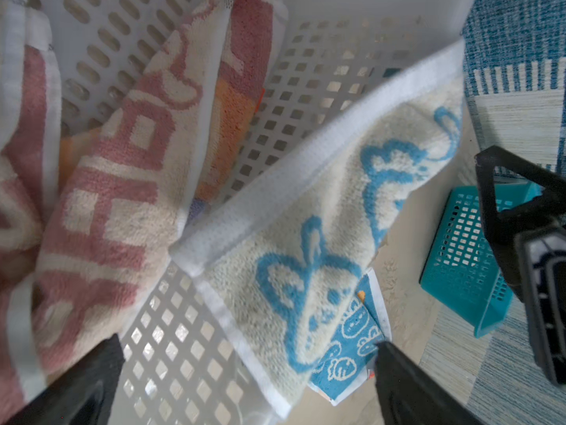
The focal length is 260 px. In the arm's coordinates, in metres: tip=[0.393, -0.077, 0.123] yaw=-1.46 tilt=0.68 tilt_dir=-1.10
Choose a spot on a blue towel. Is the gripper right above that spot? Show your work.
Blue towel: at (344, 368)
Spot straight below the gripper: (233, 346)
Offset right in the picture ≈ 0.261 m
Offset up in the picture ≈ -0.236 m
Picture right, in the arm's axes = (cos(yaw), sin(yaw)) = (cos(-1.46), sin(-1.46)) = (0.111, -0.994)
Picture up, in the arm's axes = (-sin(yaw), cos(yaw)) = (0.994, 0.111)
Move = offset right · picture right + offset up · picture up = 0.261 · (0.111, -0.994) + (-0.236) · (0.994, 0.111) = (-0.206, -0.286) m
New position = tip + move = (0.393, -0.077) + (-0.206, -0.286) = (0.187, -0.363) m
Distance to move = √((-0.206)² + (-0.286)²) = 0.352 m
Lined up (within 0.02 m)? 0.352 ≥ 0.02, so no
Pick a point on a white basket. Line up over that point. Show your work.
White basket: at (367, 25)
Spot straight below the gripper: (233, 346)
Offset right in the picture ≈ 0.112 m
Offset up in the picture ≈ 0.129 m
Picture right, in the arm's axes = (cos(yaw), sin(yaw)) = (cos(-1.46), sin(-1.46)) = (0.111, -0.994)
Picture up, in the arm's axes = (-sin(yaw), cos(yaw)) = (0.994, 0.111)
Move = offset right · picture right + offset up · picture up = 0.112 · (0.111, -0.994) + 0.129 · (0.994, 0.111) = (0.141, -0.097) m
New position = tip + move = (0.393, -0.077) + (0.141, -0.097) = (0.534, -0.174) m
Distance to move = √(0.141² + (-0.097)²) = 0.171 m
Already lined up (within 0.02 m)? 0.171 ≥ 0.02, so no
